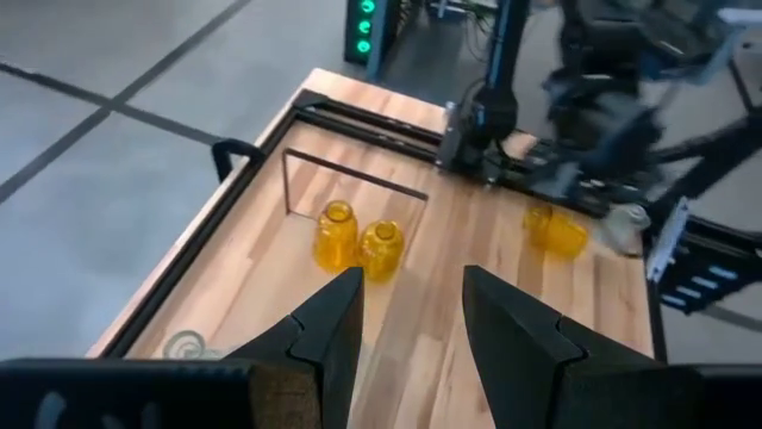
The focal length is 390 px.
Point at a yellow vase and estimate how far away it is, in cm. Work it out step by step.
Position in the image: (335, 254)
Edge pixels: (316, 235), (356, 237)
Span in pixels = √((356 - 316)² + (237 - 235)²) = 40 px
Real span ≈ 5.4 cm
Distance from the camera = focal length × real span / span in pixels = 390 × 5.4 / 40 = 52.6 cm
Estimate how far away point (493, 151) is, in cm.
75.7
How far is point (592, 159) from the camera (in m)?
0.407
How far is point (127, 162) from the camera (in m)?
1.751
